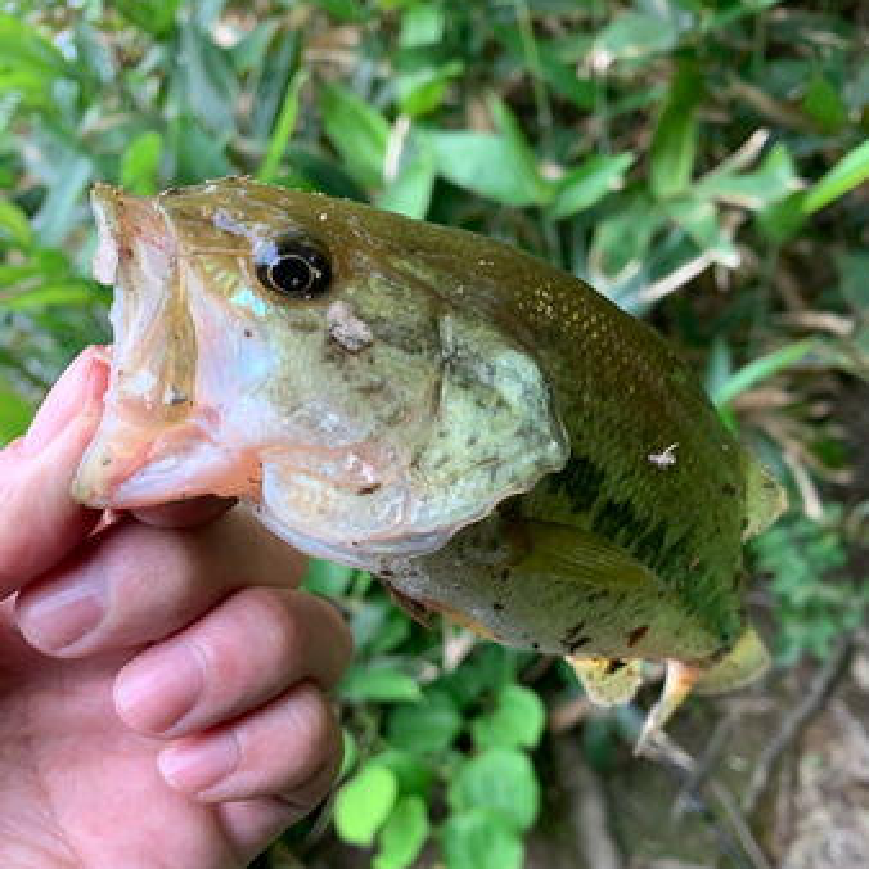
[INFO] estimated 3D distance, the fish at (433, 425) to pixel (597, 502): 6 cm
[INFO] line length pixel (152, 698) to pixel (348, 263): 14 cm
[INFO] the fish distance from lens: 23 cm
